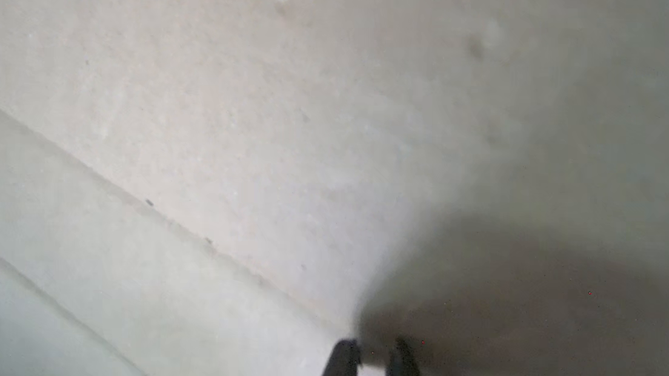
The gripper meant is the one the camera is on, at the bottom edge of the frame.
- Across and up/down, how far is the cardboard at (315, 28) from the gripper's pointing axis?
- left 1.0 cm and up 6.7 cm
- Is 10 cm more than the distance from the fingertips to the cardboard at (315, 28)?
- yep
